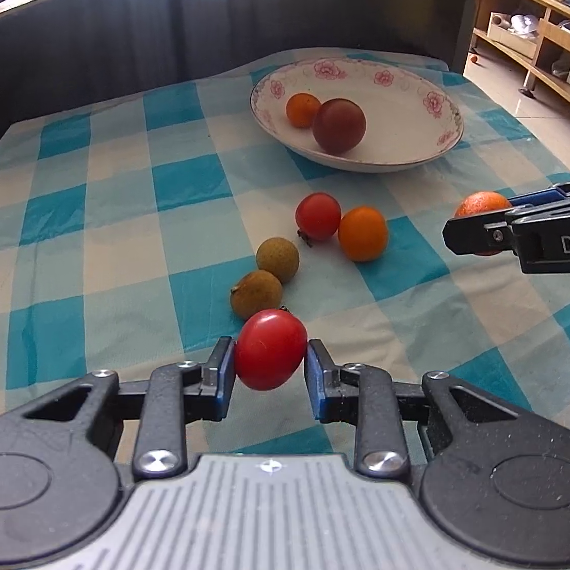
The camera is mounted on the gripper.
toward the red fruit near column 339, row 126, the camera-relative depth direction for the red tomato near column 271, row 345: farther
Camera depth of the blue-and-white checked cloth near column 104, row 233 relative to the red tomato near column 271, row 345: farther.
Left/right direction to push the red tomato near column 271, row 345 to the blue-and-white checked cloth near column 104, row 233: left.
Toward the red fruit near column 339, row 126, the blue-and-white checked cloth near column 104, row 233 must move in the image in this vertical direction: up.
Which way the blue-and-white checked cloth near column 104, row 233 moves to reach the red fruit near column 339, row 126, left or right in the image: right.
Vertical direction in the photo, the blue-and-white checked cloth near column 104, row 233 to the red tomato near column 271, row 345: down.
